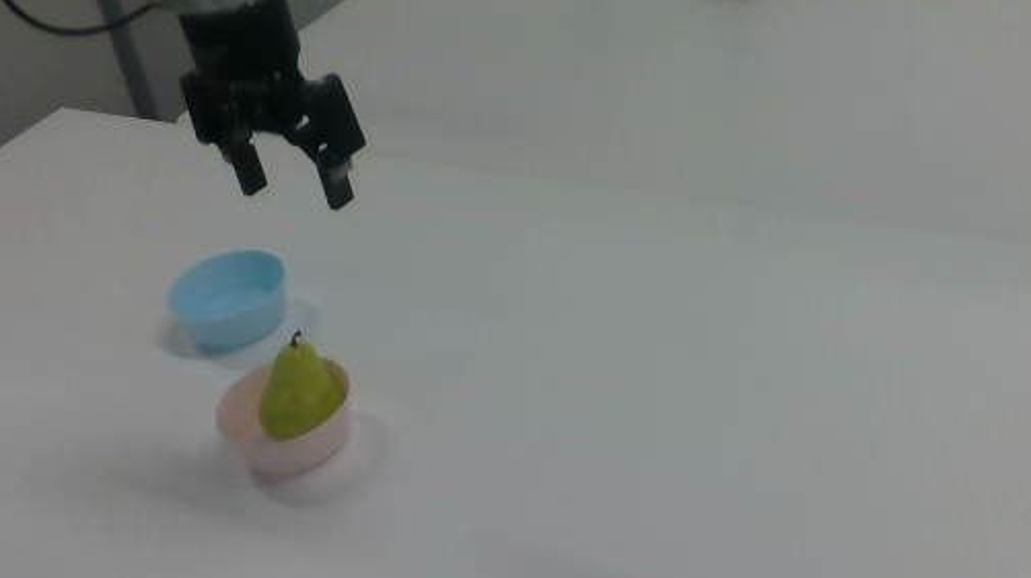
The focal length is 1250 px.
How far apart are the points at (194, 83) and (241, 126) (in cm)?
4.7
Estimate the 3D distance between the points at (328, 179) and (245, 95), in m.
0.09
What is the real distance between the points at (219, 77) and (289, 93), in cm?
4.9
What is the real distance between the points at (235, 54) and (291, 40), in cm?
4.4
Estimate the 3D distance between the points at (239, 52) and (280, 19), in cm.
3.8
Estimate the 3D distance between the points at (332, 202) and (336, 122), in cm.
7.0
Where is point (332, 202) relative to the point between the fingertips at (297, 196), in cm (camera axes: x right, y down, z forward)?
3.4, 0.6, -3.7
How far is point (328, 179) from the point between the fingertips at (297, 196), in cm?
5.7
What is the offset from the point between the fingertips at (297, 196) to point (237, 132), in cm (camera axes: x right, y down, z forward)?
-4.1, -4.7, -2.2
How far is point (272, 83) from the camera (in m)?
0.89
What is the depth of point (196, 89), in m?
0.94
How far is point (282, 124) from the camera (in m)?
0.90
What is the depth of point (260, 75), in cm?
87.9
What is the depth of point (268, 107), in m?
0.90
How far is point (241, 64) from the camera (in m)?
0.87
